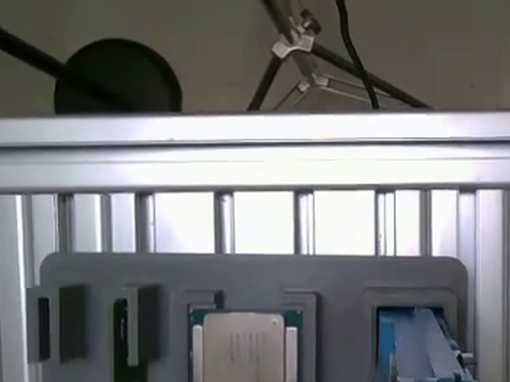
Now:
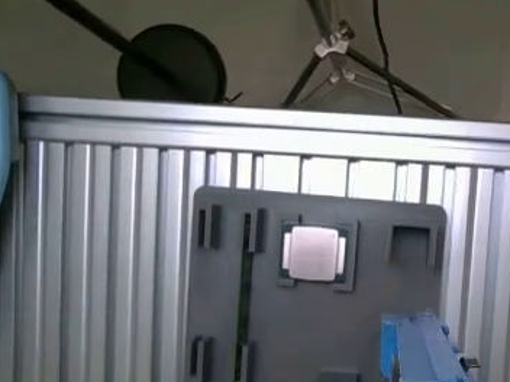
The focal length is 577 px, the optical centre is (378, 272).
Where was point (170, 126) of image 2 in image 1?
[0, 158]
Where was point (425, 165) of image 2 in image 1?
[424, 192]
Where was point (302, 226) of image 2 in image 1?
[220, 313]
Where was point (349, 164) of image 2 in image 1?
[298, 197]
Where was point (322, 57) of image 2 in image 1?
[283, 58]
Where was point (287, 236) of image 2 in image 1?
[198, 332]
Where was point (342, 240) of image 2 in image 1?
[292, 332]
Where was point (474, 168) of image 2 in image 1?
[506, 191]
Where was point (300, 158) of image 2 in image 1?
[215, 194]
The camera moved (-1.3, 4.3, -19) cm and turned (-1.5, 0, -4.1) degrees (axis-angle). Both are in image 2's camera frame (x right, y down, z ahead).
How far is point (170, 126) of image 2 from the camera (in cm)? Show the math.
In image 1: (0, 158)
Lens distortion: too large to triangulate
Depth by eye ≈ 47.4 cm
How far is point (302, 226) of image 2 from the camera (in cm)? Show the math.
In image 1: (220, 313)
Lens distortion: small
Without the rotation = (220, 313) rotated by (1.5, 0, 4.1) degrees = (218, 286)
Parallax in x = 218 - 302 = -84 px
Pixels from centre = 218 - 378 = -160 px
Depth = (focal length × move right - pixels from centre × move ahead) / parallax = (577 × (-1.3) - (-160) × (-19)) / (-84) = (-750.1 - 3040) / (-84) = -3790.1 / (-84) = 45.1 cm
